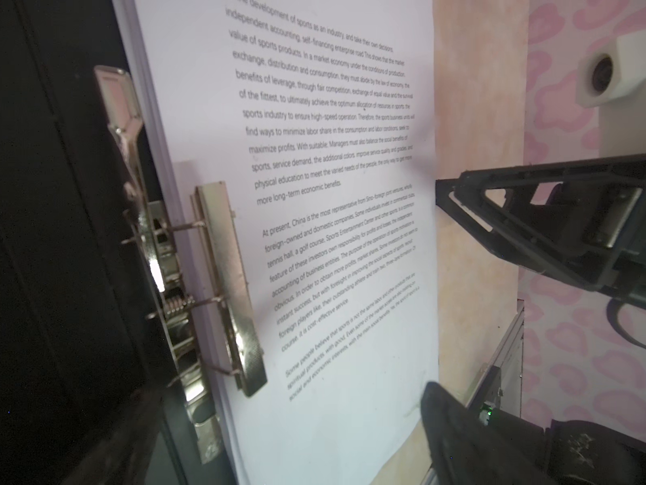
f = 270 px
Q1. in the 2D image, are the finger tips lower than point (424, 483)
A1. no

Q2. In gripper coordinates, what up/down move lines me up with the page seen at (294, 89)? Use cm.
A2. 9.0 cm up

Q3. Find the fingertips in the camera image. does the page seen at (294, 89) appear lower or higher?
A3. higher

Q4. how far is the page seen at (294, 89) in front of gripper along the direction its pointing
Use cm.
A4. ~7.9 cm

